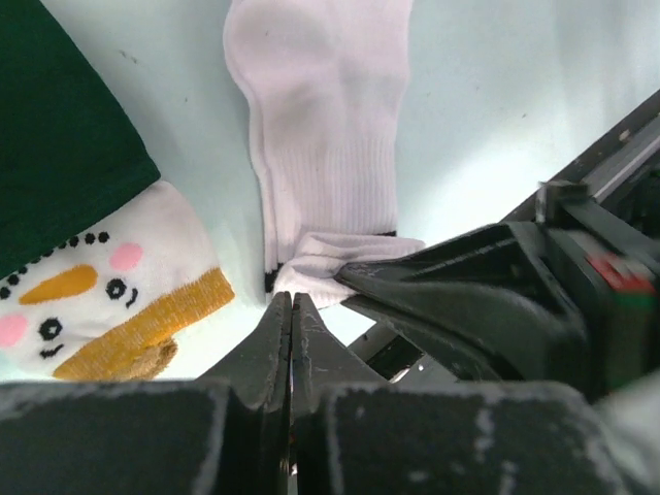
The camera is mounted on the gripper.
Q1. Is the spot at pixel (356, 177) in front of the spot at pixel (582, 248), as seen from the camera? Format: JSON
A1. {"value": false}

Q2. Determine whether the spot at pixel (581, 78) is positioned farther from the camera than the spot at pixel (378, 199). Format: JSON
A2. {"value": true}

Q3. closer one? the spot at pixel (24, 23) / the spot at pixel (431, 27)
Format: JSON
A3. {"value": "spot at pixel (24, 23)"}

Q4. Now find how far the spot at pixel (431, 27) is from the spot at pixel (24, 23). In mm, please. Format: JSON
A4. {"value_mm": 193}

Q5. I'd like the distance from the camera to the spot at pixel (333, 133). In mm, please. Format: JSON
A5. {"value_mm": 206}

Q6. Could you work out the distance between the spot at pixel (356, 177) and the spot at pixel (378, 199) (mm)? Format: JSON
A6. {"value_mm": 19}

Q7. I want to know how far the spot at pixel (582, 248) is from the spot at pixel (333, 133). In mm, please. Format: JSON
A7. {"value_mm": 116}

